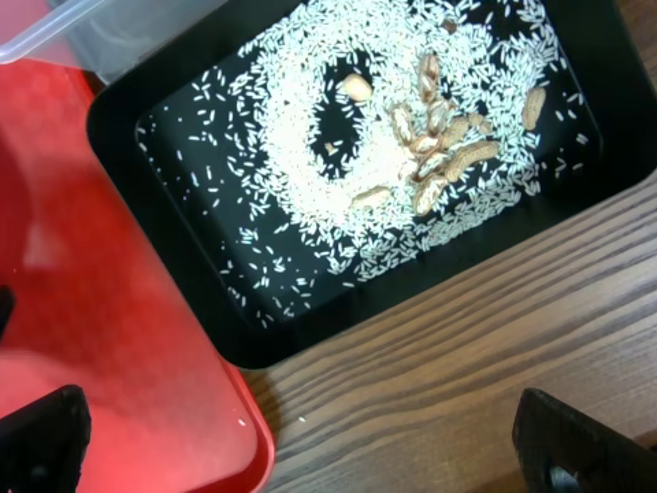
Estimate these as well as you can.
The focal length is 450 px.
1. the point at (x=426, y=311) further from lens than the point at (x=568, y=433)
Yes
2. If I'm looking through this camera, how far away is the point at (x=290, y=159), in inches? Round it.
That's 11 inches.
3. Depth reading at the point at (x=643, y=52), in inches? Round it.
Roughly 10 inches from the viewpoint.
